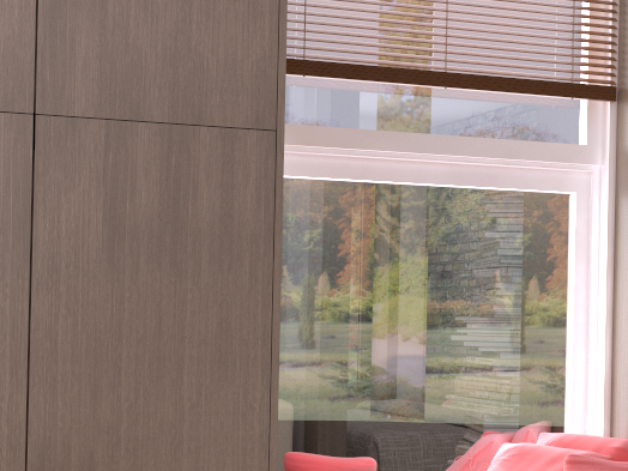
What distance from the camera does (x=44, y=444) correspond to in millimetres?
2928

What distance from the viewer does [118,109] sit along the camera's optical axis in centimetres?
304

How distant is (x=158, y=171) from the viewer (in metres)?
3.06

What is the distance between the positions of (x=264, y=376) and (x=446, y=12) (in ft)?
5.28

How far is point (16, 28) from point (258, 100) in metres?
0.69

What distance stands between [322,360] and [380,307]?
0.29m

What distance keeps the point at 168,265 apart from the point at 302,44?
3.71 ft

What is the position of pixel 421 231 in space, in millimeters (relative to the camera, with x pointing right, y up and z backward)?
(402, 13, -3980)

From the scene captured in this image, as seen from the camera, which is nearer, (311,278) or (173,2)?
(173,2)

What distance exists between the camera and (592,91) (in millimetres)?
4015

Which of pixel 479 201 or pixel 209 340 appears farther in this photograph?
pixel 479 201

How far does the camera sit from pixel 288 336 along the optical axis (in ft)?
12.6

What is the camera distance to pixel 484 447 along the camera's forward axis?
13.0 feet

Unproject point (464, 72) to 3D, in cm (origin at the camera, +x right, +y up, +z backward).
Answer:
(56, 60, -400)

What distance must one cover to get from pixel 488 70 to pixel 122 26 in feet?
4.85

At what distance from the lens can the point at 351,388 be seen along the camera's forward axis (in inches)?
153

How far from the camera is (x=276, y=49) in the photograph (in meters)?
3.16

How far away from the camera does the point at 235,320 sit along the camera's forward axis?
307 centimetres

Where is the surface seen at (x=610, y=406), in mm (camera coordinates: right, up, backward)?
(1129, -650, -3976)

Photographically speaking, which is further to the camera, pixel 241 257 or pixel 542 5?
pixel 542 5

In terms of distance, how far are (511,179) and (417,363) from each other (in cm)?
79
